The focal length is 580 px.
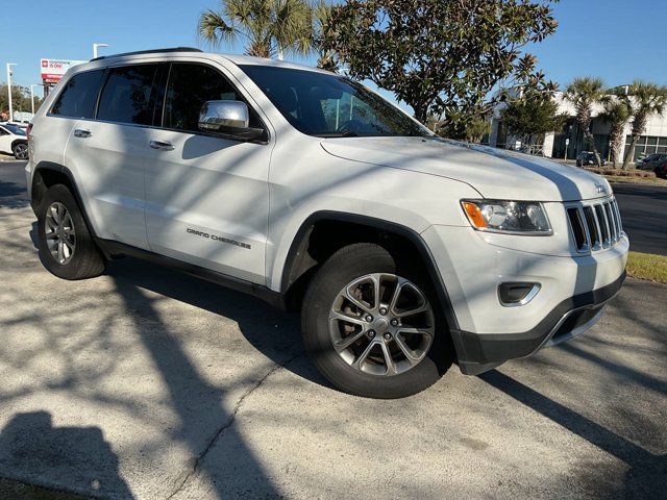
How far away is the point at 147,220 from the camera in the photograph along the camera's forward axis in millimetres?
4215

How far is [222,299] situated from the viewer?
5.07 m

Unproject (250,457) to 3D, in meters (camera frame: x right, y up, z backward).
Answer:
(-0.38, -0.96, -2.71)

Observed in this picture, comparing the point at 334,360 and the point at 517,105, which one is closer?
the point at 334,360

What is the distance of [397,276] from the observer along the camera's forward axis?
10.3ft

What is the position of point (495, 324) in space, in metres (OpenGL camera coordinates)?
(0.79, -0.36, -2.83)

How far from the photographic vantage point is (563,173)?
331 centimetres

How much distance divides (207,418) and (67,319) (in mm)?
1928

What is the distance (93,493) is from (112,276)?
3482 millimetres

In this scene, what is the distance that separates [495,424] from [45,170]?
4.39m

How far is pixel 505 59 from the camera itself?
6.21 metres

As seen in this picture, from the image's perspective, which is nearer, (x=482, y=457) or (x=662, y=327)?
(x=482, y=457)

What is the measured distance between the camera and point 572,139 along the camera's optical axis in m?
68.8

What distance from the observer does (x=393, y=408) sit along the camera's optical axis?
3.24m

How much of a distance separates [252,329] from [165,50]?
7.30ft

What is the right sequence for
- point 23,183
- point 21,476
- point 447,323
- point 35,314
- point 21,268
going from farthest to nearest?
point 23,183, point 21,268, point 35,314, point 447,323, point 21,476

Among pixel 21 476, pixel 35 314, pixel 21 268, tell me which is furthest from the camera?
pixel 21 268

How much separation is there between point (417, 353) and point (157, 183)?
86.3 inches

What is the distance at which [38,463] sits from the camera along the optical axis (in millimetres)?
2586

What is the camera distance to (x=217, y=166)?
373 centimetres

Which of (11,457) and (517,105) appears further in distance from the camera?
(517,105)

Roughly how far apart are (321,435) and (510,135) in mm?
60123

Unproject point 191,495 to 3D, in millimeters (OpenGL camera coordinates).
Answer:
(-590, -1019, -2426)
